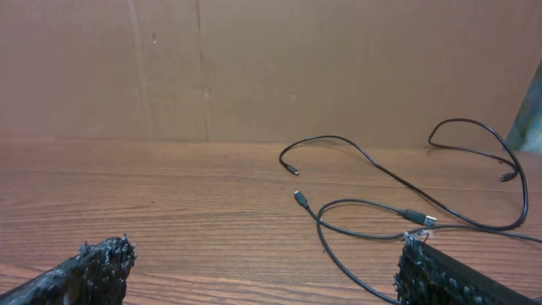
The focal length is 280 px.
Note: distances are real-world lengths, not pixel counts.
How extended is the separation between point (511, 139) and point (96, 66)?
92.7 cm

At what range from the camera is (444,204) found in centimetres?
42.7

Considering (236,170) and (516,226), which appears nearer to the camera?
(516,226)

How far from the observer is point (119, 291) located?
0.288 ft

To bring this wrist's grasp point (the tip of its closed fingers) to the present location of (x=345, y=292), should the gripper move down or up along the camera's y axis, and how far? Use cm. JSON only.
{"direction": "down", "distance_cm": 11.4}

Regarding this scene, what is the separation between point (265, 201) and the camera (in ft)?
1.423

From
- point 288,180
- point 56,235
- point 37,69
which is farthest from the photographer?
point 37,69

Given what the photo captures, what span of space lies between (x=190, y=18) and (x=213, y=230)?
0.419 meters

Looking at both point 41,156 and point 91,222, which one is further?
point 41,156

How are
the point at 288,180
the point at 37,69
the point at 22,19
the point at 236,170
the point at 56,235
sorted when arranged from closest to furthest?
the point at 56,235 → the point at 288,180 → the point at 236,170 → the point at 22,19 → the point at 37,69

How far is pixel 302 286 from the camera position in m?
0.293

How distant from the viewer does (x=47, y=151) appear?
596mm

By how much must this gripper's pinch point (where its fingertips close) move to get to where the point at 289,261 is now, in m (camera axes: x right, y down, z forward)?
(0.024, 0.095, 0.229)

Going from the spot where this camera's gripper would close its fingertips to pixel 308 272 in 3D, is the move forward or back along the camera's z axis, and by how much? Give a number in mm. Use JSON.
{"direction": "forward", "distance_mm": 215}

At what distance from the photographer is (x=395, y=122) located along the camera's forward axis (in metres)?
0.603

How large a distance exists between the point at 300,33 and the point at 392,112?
0.851 ft

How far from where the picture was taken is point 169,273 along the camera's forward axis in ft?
1.014

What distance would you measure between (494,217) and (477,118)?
0.283 metres

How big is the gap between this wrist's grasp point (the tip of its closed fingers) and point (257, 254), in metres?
0.256

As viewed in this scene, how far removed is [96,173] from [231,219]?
300mm

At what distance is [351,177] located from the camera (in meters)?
0.499

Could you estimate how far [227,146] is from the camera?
2.047 ft

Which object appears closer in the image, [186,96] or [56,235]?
[56,235]

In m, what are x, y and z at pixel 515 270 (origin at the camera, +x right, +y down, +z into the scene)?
(0.281, 0.136, 0.311)

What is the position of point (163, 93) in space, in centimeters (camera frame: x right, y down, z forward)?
(-23.6, -12.8, 61.2)

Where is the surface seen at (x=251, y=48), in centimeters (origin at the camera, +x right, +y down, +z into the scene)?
(-3.6, -20.9, 56.2)

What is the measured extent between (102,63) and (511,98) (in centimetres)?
87.2
